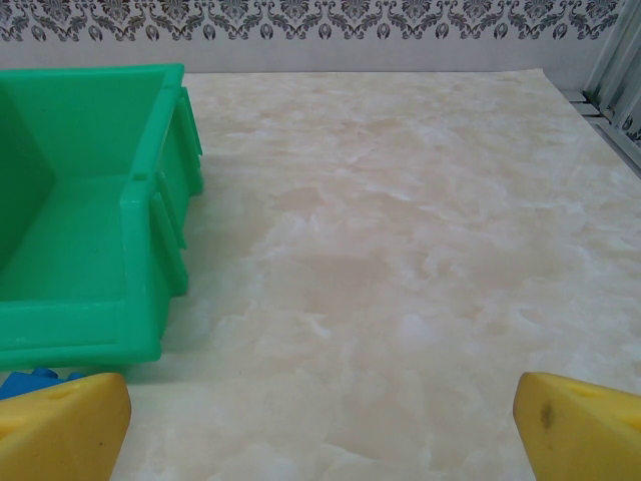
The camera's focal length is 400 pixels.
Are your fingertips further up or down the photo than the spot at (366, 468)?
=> Up.
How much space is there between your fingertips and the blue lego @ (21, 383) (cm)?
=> 13.0 cm.
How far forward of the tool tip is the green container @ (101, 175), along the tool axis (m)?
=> 0.218 m.
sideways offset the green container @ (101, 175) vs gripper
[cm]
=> Left by 16.4 cm.
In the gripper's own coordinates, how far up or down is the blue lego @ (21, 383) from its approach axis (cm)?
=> Down by 4.1 cm.
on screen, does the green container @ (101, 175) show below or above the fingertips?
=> Above.
